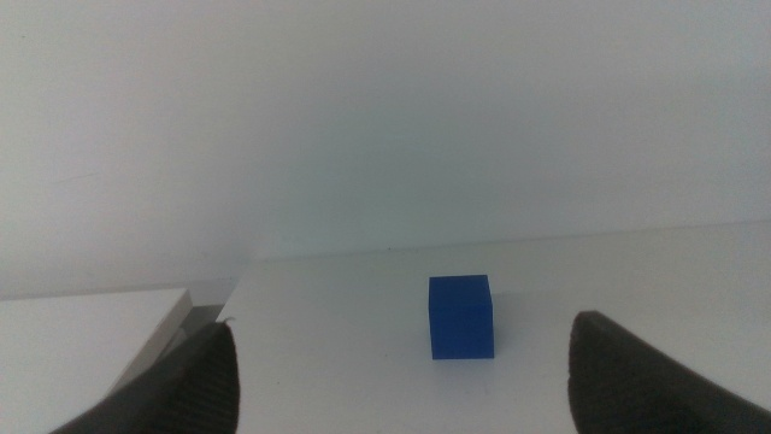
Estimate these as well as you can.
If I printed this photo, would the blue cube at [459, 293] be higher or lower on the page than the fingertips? In the photo, the blue cube at [459, 293] appears higher than the fingertips.
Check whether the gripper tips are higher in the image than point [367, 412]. Yes.
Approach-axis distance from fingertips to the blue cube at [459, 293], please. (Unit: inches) 11.5 inches.
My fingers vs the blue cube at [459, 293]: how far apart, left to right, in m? Close to 0.057 metres to the right.
